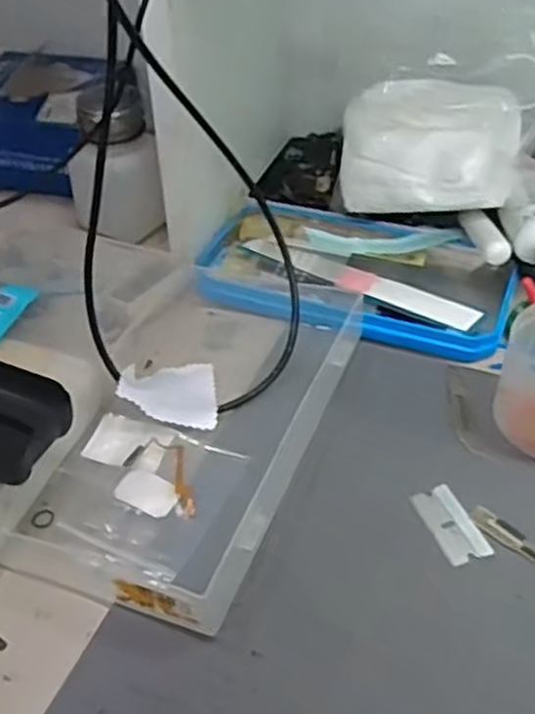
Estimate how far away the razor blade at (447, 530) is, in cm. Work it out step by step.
Edges: (435, 486), (483, 558)
Physical size: about 3.7 cm
Size in the image = sqrt((483 - 435)^2 + (558 - 486)^2) = 87 px
Focal length: about 770 px
Depth = focal length * physical size / size in the image = 770 * 3.7 / 87 = 32.7 cm
